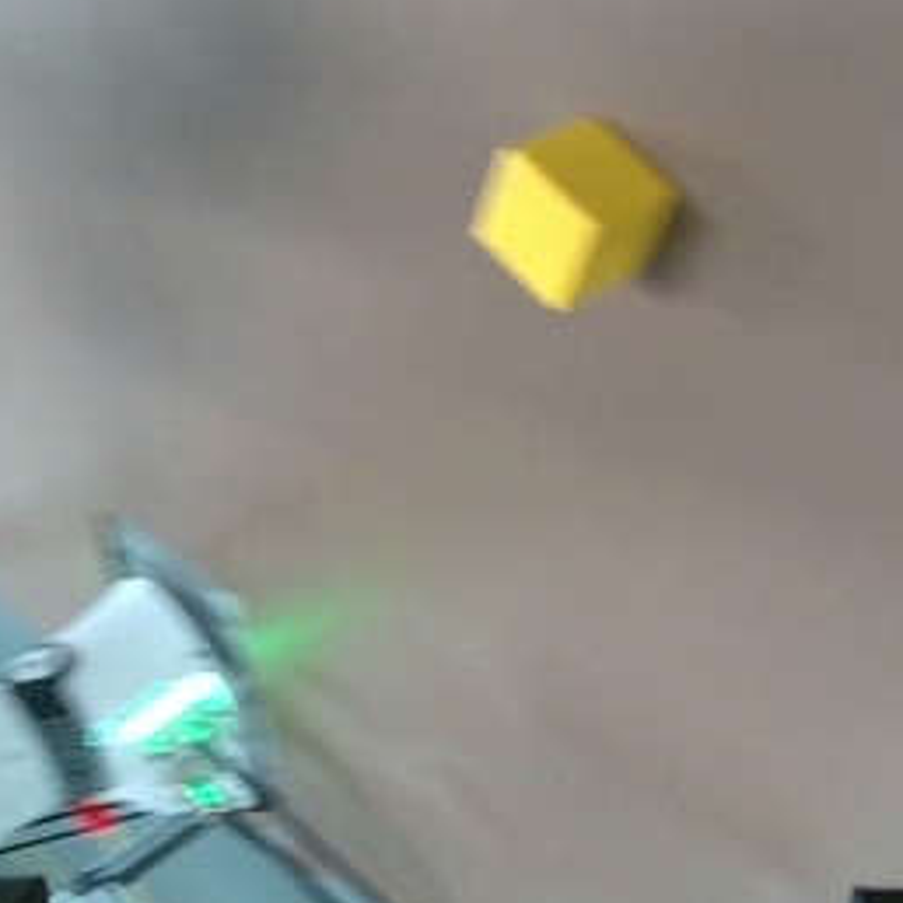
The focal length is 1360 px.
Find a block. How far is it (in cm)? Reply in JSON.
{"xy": [572, 211], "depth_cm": 51.3}
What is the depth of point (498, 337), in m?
0.66
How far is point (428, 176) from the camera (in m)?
0.64
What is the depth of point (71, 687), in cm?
104.2
